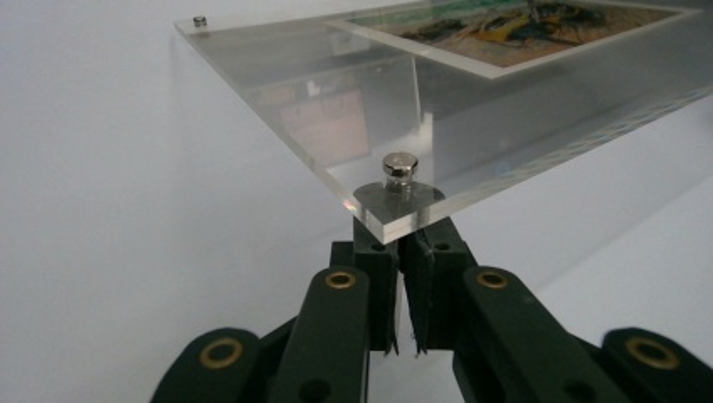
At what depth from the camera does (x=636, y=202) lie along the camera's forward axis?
18.2 cm

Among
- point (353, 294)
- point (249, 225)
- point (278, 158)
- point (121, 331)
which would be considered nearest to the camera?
point (353, 294)

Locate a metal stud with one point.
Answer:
(401, 165)

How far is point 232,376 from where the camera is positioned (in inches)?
2.04

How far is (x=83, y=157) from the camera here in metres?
0.166

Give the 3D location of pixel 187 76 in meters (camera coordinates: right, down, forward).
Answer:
(-0.099, -0.073, 0.211)

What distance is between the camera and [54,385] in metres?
0.109

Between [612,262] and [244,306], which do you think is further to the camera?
[612,262]

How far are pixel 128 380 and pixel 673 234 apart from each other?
231 mm

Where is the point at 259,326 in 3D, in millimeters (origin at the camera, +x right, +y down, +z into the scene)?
(-33, 43, 125)

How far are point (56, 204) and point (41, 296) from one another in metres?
0.042

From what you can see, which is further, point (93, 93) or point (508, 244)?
point (93, 93)

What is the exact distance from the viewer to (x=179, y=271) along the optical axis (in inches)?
5.36

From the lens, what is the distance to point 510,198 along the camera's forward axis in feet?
0.576

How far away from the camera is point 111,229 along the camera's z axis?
144 mm

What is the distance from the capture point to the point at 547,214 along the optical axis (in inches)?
6.75

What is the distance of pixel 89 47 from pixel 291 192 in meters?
0.169
